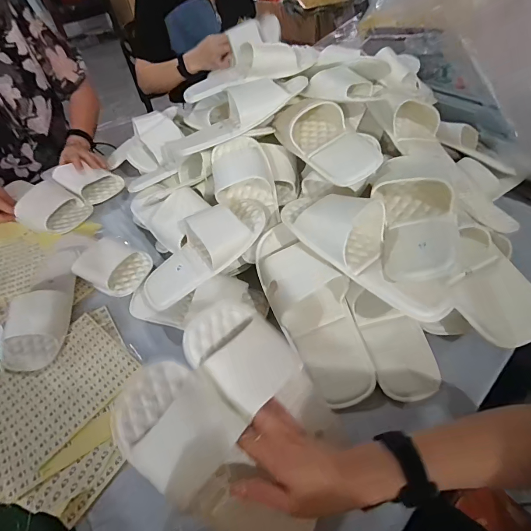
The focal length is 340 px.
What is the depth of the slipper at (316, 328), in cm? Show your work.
Edges: (276, 226), (362, 401)
Actual span across the view: about 27.9 cm
Apparent span = sqrt((362 - 276)^2 + (401 - 226)^2) = 195 px
Distance = focal length * actual span / apparent span = 340 * 27.9 / 195 = 48.6 cm
